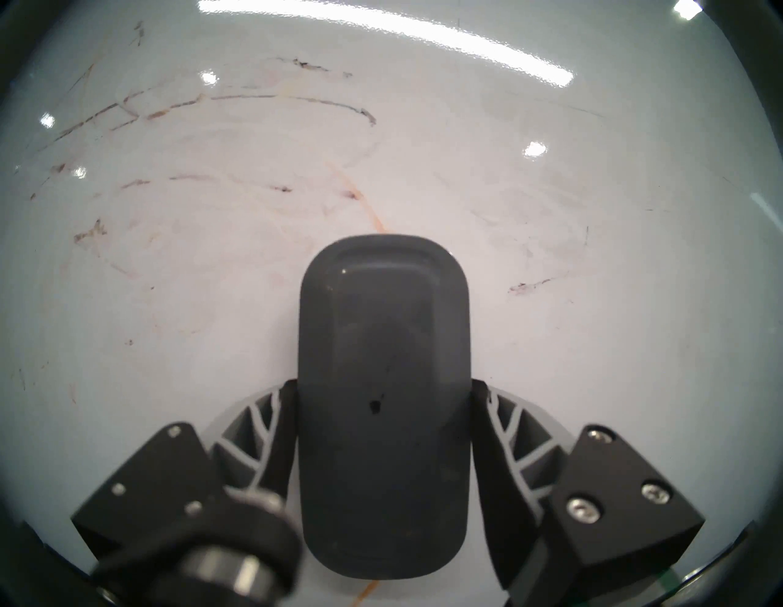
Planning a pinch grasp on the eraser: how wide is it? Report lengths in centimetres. Maybe 5.8 centimetres.
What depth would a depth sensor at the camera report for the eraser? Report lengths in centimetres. 9.3 centimetres or so.
